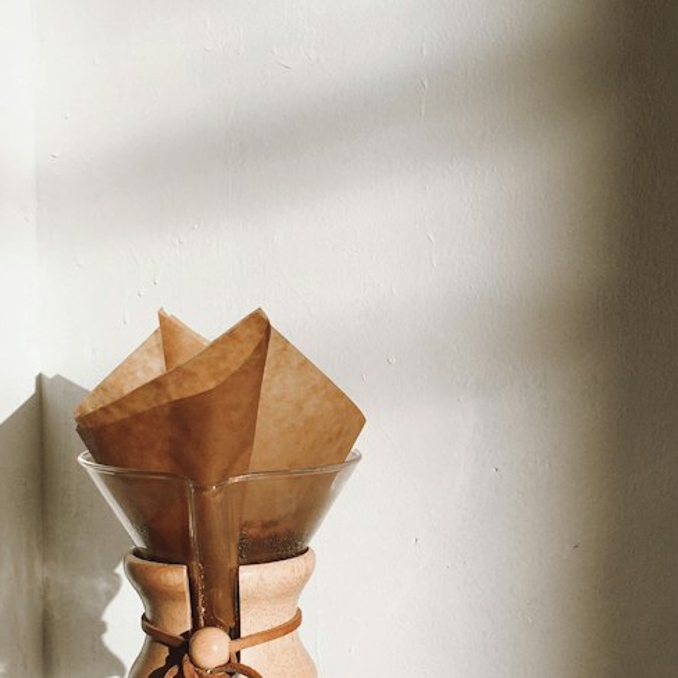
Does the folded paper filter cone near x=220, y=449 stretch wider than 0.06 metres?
Yes
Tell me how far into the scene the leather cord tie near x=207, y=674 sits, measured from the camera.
0.981 metres
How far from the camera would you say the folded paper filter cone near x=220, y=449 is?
0.958 metres
